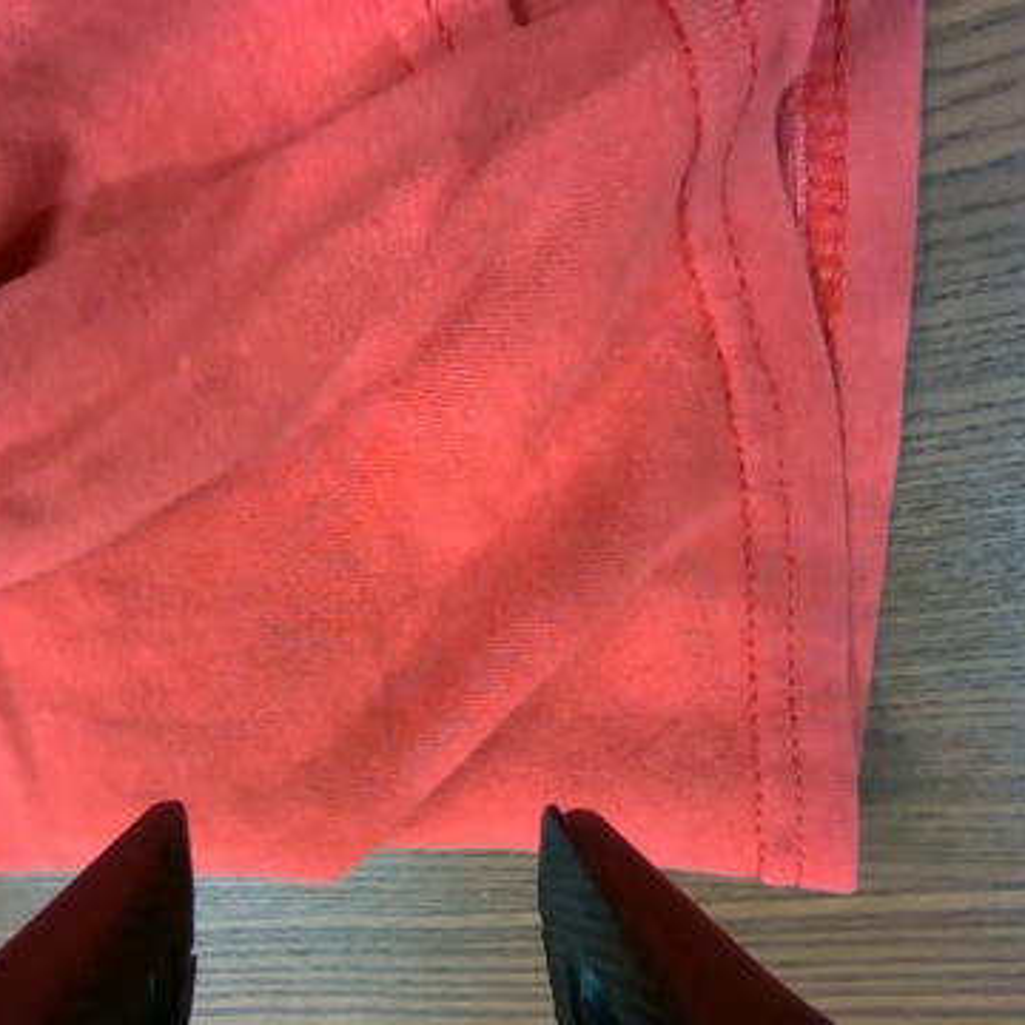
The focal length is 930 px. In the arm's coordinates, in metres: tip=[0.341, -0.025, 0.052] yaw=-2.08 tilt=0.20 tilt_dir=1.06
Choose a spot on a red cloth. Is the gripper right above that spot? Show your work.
Red cloth: pixel (197, 400)
Going straight down, the gripper lands at: (464, 568)
Gap right in the image ≈ -0.042 m
Gap up in the image ≈ 0.027 m
Image right, in the arm's axes = (cos(yaw), sin(yaw)) = (cos(-2.08), sin(-2.08)) = (-0.487, -0.873)
Image up, in the arm's axes = (-sin(yaw), cos(yaw)) = (0.873, -0.487)
Move = gap right · image right + gap up · image up = -0.042 · (-0.487, -0.873) + 0.027 · (0.873, -0.487) = (0.044, 0.024) m
Target = tip + move = (0.341, -0.025) + (0.044, 0.024) = (0.385, -0.001) m
Length of the move = √(0.044² + 0.024²) = 0.050 m
Lined up (within 0.02 m)? 0.050 ≥ 0.02, so no
